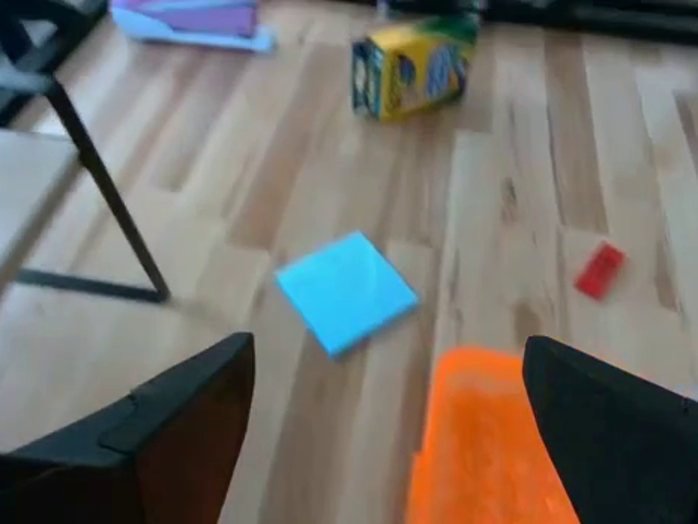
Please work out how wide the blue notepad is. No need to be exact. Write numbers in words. seventy-four millimetres
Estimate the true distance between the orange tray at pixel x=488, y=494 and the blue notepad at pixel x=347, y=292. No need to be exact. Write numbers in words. one hundred fifty-nine millimetres
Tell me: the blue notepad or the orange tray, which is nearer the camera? the orange tray
